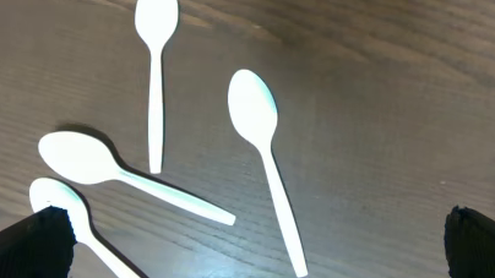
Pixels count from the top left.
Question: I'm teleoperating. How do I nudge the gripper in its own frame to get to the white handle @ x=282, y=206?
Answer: right: 0.9 in, down: 5.9 in and forward: 6.7 in

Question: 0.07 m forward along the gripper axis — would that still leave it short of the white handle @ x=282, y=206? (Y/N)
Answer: Y

